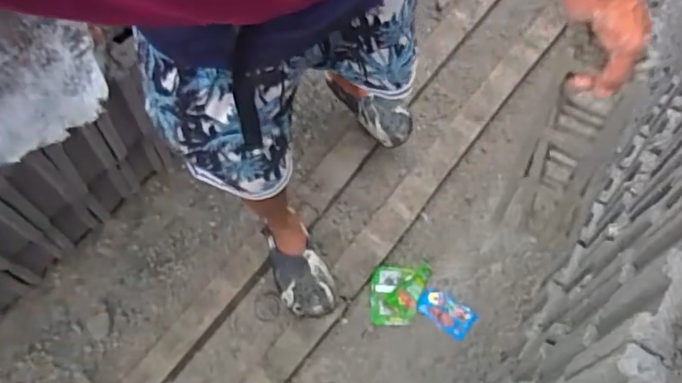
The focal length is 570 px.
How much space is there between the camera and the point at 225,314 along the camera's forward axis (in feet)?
4.088

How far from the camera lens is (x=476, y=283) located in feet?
4.329

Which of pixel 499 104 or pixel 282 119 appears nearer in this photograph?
pixel 282 119

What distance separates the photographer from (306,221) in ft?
4.464

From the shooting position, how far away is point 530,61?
157.6 cm

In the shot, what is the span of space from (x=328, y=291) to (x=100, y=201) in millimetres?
537

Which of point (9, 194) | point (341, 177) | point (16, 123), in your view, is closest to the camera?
point (16, 123)

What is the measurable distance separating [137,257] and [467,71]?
0.983 meters

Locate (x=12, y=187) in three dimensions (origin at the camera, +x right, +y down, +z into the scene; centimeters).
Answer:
(-53.8, -0.7, 94.2)

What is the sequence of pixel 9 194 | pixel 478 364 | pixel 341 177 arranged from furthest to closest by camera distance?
pixel 341 177 > pixel 478 364 > pixel 9 194

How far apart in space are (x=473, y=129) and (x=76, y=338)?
103.7cm

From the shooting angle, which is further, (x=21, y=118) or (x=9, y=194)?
(x=9, y=194)

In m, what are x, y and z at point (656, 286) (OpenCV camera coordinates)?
(0.275, 0.083, 0.502)

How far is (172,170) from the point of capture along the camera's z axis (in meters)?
1.441

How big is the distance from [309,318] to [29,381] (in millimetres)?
601

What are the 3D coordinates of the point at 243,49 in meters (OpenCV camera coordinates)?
(-0.099, -0.144, 0.583)

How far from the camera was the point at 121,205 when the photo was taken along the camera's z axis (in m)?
1.382

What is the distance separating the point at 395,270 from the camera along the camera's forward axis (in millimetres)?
1308

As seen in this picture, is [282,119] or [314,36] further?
[282,119]

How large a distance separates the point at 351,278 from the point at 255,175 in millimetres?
518

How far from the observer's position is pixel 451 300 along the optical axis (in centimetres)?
129.9

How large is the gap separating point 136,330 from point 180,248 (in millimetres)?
208

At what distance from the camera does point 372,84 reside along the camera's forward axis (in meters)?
0.903
